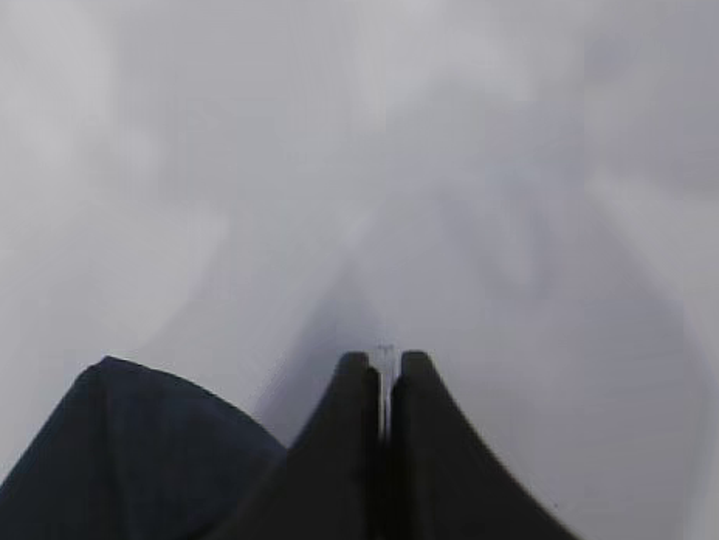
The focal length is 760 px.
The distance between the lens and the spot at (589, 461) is 8.6 in.
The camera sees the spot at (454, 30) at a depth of 10.1 in.
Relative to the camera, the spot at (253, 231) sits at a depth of 11.5 in.
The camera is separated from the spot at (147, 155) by 12.9 in.
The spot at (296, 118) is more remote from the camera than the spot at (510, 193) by 1.9 in.
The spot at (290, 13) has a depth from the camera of 11.6 in.
